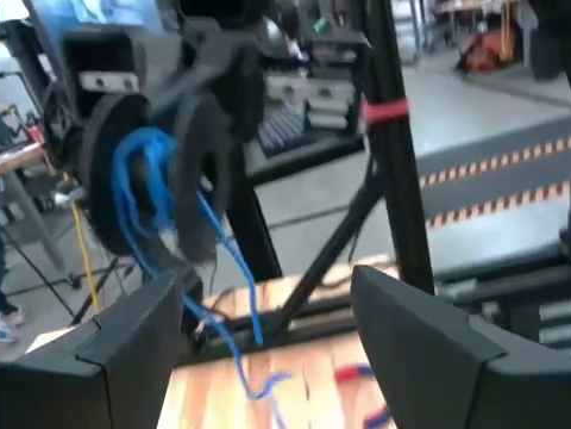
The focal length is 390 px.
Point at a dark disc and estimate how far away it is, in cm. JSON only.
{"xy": [195, 159], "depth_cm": 15.9}
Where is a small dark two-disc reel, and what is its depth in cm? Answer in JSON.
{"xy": [121, 113], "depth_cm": 14.6}
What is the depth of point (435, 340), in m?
0.07
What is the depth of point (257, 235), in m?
1.02
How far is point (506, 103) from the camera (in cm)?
339.7
